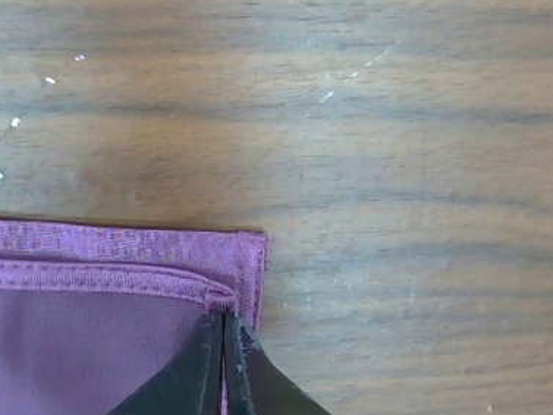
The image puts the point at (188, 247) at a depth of 147 mm.
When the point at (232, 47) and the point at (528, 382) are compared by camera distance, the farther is the point at (528, 382).
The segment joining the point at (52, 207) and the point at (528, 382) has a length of 149 mm.
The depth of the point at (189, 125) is 141 mm.
